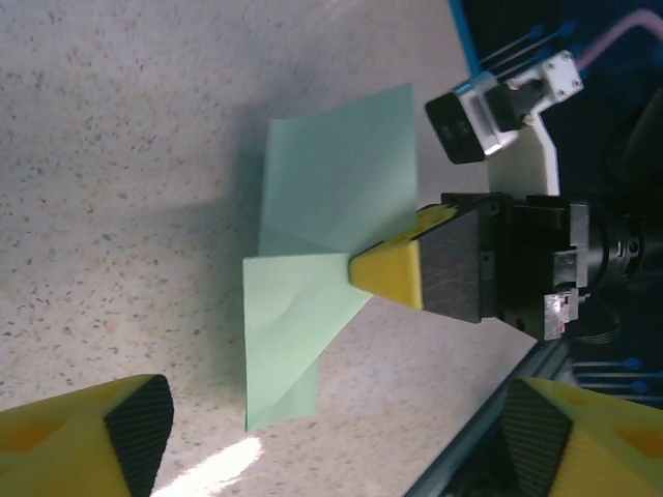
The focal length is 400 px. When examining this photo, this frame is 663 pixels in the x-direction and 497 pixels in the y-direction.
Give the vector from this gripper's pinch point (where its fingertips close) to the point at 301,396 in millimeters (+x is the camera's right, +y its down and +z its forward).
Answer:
(-19, 57, 154)

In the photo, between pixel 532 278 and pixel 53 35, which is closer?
pixel 532 278

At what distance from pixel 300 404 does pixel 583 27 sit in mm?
672

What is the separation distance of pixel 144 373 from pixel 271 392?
72 millimetres

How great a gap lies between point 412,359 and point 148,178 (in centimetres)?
27.9

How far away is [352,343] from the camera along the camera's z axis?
333 millimetres

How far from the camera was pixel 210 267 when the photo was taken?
10.21 inches

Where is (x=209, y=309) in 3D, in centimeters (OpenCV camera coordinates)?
(-7.6, 3.8, 25.3)

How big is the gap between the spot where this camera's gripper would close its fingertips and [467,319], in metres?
0.128

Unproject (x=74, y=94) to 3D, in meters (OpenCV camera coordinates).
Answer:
(-0.144, -0.086, 0.223)

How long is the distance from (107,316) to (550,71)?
0.253 m

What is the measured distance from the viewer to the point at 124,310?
21.8cm

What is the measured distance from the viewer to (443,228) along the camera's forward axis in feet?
0.636

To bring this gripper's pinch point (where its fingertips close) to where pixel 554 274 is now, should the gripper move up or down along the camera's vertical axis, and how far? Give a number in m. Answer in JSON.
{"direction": "up", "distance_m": 0.022}

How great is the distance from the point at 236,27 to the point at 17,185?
8.02 inches

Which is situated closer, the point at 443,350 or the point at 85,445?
the point at 85,445

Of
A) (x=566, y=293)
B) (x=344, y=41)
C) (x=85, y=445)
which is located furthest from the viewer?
(x=344, y=41)

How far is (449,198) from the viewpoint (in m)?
0.257

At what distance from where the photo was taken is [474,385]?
1.484 feet

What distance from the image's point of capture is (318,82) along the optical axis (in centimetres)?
37.2

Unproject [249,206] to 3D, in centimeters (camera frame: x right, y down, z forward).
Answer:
(-5.9, -3.0, 29.0)

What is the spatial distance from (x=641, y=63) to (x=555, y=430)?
0.685 m

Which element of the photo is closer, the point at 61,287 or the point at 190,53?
the point at 61,287

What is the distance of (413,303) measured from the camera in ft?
0.643

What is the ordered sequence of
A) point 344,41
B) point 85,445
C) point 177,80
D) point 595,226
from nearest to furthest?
1. point 85,445
2. point 595,226
3. point 177,80
4. point 344,41

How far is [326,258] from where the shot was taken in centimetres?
21.1

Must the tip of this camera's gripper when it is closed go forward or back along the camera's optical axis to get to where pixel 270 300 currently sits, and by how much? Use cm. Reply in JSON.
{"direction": "forward", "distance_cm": 10.8}
